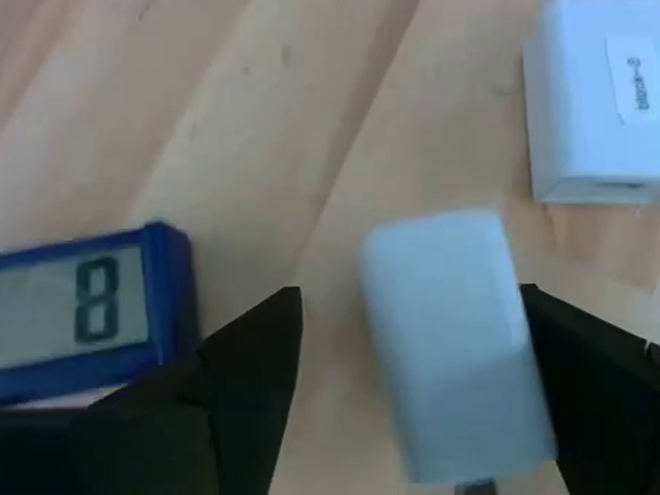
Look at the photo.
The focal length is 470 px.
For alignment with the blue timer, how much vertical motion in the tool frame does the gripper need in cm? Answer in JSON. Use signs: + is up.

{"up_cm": -0.2}

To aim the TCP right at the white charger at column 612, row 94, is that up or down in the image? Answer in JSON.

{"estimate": "up"}

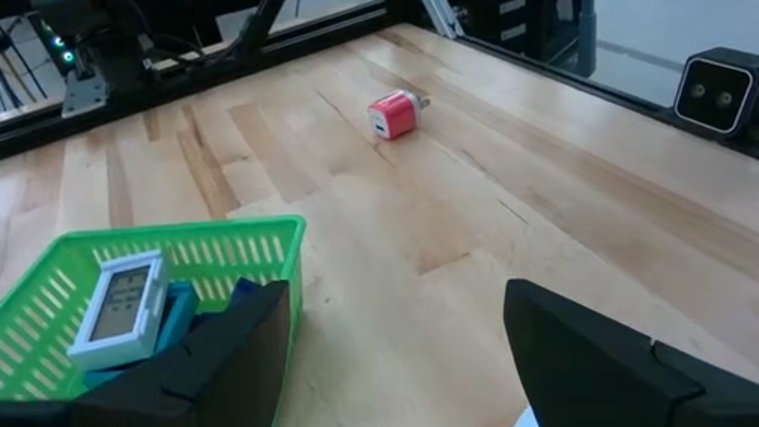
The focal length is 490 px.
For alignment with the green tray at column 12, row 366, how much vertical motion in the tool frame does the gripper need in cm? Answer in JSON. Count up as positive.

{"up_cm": -9.5}

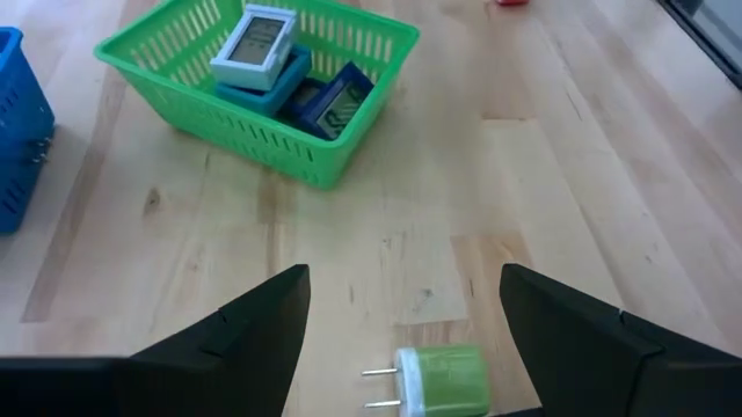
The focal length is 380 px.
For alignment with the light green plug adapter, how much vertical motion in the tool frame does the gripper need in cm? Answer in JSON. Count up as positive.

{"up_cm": -5.5}

